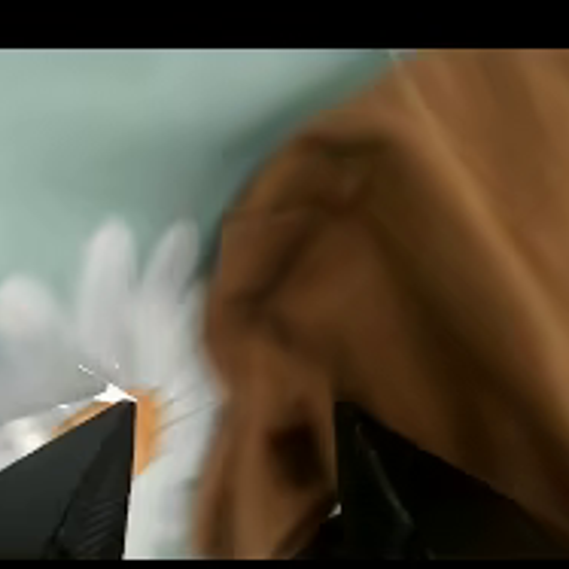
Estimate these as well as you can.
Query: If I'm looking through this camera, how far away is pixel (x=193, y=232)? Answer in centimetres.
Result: Roughly 17.4 cm
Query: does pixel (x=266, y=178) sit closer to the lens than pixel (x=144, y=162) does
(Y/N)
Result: N
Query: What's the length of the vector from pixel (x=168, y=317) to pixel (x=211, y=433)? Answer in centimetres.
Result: Roughly 4.9 cm
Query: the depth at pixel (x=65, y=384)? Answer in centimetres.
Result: Roughly 16.3 cm
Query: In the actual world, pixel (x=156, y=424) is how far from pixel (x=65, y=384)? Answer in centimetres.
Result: Roughly 3.6 cm
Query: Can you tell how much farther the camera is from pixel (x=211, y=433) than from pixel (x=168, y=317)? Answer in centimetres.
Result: Roughly 3.3 cm
